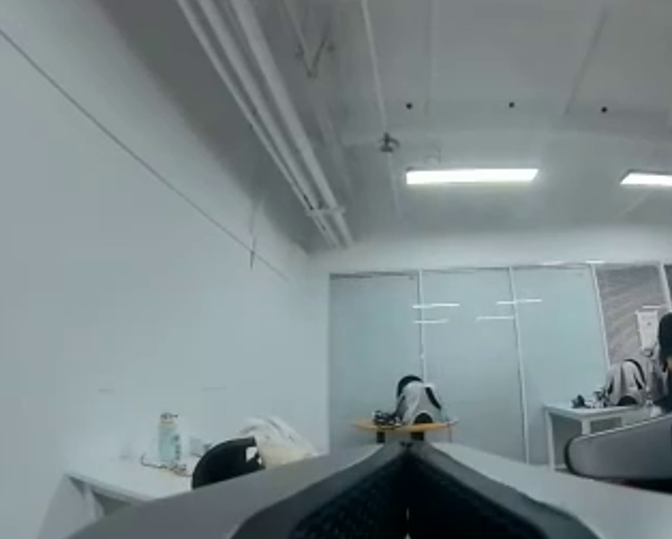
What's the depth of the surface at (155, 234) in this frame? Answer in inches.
66.6
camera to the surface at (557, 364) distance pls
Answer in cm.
302.4
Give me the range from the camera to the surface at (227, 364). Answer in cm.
223.5
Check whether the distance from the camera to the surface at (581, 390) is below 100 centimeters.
no
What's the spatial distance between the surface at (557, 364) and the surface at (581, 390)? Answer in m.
0.429
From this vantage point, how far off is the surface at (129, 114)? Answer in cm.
148.5
